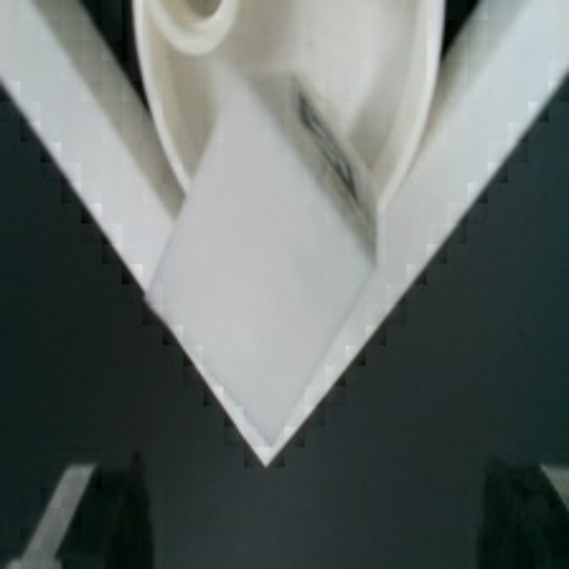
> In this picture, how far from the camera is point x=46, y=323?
Roughly 7.4 inches from the viewpoint.
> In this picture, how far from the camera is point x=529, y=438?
Roughly 8.3 inches from the viewpoint.
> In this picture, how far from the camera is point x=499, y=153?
Roughly 5.6 inches from the viewpoint.
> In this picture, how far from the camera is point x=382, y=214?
Roughly 5.8 inches from the viewpoint.
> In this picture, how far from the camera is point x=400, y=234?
Roughly 5.8 inches from the viewpoint.
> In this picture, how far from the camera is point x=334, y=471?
Roughly 8.4 inches from the viewpoint.
